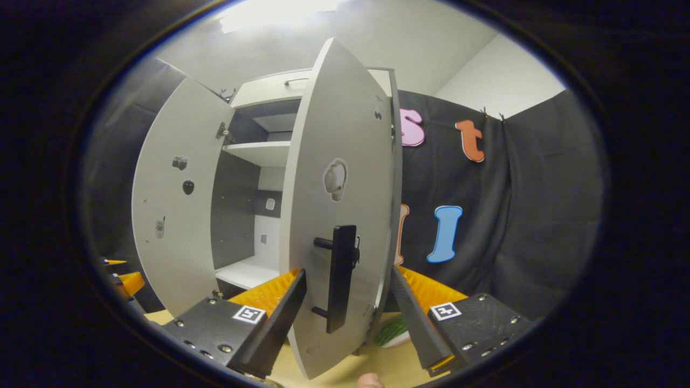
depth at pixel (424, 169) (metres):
0.690
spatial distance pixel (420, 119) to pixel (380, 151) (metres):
0.587
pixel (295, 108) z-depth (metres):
0.437
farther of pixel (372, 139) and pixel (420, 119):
pixel (420, 119)
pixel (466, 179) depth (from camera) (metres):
0.669
